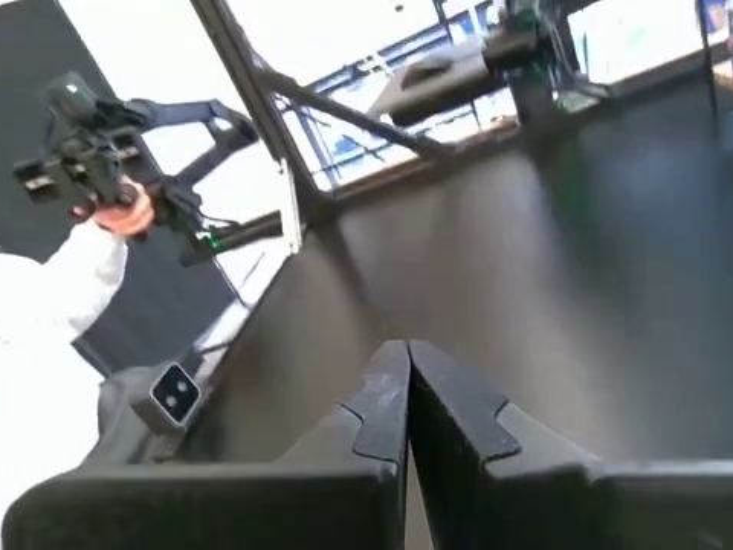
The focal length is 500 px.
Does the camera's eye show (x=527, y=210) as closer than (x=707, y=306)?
No

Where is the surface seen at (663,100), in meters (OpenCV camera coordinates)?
(0.362, -0.213, 0.600)

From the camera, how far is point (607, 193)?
0.46 meters

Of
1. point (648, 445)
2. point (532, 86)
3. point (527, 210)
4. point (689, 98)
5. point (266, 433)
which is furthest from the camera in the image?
point (532, 86)

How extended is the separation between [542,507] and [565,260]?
38.7 centimetres

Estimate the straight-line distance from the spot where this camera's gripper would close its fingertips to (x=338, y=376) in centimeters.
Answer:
30.1

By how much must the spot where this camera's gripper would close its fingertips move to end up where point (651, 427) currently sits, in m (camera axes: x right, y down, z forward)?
(0.134, 0.058, 0.140)

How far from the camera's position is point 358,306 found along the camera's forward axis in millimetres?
488

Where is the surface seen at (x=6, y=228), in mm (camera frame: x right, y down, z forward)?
(-1265, -164, 1717)

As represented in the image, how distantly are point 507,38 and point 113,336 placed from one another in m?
1.79

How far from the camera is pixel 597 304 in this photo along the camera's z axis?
0.34m

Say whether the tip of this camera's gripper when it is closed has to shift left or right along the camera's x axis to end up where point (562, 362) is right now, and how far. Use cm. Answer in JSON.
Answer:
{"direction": "right", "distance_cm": 11.3}

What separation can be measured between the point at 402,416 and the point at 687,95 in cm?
67.6

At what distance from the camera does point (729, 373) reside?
255mm

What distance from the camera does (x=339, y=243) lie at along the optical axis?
0.66 meters

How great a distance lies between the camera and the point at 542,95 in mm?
661

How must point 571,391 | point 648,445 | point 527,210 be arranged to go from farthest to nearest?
1. point 527,210
2. point 571,391
3. point 648,445

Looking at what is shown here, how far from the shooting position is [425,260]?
0.51 m

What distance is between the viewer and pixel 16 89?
1.75 meters

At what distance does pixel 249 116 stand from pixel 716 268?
1.967ft

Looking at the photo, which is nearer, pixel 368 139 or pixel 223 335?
pixel 223 335

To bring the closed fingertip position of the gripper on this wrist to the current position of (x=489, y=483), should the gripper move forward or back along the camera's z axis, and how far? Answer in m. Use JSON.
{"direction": "back", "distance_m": 0.053}

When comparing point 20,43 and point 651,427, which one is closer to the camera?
point 651,427

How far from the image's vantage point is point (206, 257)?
0.84 meters

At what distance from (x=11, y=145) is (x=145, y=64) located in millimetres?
658

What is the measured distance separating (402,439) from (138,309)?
6.879 ft

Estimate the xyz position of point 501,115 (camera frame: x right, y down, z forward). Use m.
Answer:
(0.193, -0.228, 0.708)
